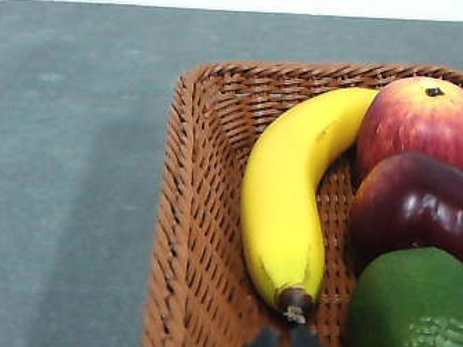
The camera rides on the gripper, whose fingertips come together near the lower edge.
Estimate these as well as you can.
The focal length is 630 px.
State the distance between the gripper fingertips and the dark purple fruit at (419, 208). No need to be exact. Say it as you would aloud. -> one hundred sixty-four millimetres
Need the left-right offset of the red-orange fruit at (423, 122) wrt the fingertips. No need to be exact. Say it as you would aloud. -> right seventy millimetres
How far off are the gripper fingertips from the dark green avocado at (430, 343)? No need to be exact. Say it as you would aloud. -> one hundred one millimetres
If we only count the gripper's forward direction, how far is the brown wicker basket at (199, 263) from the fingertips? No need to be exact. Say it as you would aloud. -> one hundred sixteen millimetres
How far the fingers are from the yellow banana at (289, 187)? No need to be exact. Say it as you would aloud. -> one hundred eighty millimetres
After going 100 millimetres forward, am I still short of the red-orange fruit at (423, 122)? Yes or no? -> yes
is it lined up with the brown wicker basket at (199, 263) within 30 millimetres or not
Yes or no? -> no
